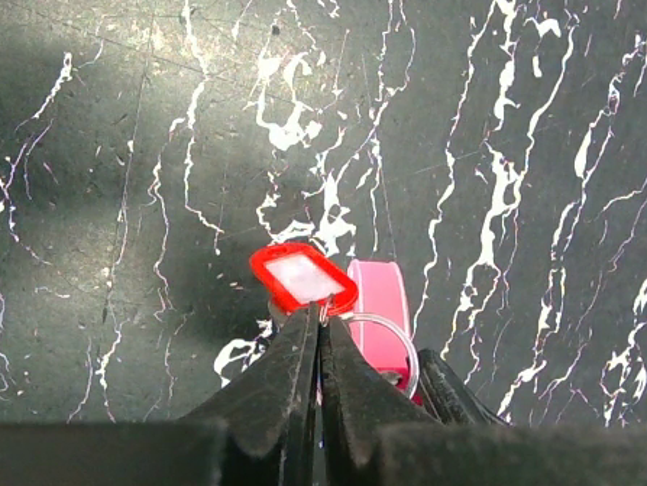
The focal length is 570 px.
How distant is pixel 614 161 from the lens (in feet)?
1.111

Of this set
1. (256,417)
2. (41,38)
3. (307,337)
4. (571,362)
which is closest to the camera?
(256,417)

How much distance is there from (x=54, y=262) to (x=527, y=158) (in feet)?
0.794

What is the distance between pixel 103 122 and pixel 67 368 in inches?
4.17

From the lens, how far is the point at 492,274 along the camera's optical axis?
325 millimetres

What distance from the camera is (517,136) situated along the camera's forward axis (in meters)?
0.305

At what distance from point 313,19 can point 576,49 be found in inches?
6.04

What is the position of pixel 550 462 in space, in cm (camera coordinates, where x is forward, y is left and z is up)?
(3.2, -1.3, -1.2)

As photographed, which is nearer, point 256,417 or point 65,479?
point 65,479

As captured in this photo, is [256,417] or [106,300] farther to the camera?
[106,300]

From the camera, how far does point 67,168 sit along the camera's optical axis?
0.221m

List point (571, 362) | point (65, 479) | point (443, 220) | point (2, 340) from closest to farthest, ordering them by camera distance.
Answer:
1. point (65, 479)
2. point (2, 340)
3. point (443, 220)
4. point (571, 362)

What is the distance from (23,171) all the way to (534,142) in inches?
9.85

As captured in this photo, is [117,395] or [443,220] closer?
[117,395]

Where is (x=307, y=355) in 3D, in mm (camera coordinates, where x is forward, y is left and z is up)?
(109, 3, -22)

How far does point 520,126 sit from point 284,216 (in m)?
0.139

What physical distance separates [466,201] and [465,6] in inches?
3.82

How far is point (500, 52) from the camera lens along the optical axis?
28.5 centimetres

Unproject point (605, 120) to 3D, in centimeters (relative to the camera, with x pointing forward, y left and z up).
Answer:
(32.7, -16.3, 7.1)

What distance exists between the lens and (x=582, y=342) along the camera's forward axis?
1.226 ft

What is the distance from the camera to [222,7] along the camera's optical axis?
22.7 cm

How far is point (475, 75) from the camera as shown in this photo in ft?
0.929

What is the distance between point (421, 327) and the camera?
315mm
